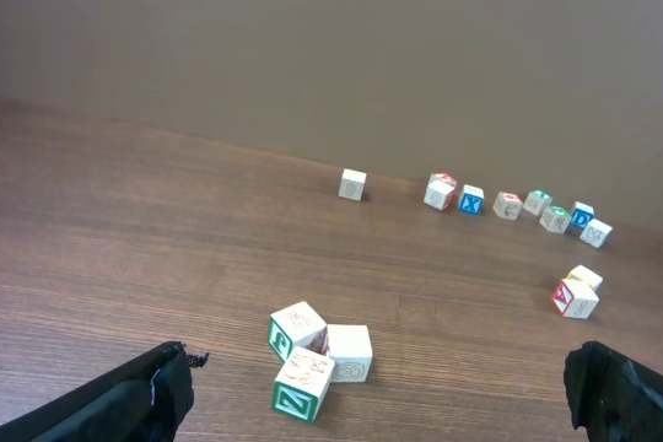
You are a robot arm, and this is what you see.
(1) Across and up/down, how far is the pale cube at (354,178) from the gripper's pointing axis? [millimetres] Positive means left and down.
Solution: (42, 105)
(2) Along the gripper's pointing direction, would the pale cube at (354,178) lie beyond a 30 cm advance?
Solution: yes
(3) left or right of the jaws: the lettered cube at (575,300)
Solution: right
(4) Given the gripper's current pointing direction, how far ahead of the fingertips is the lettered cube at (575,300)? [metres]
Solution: 0.263
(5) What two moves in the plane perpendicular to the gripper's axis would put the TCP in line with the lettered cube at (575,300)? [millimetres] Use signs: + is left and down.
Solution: (-196, 181)
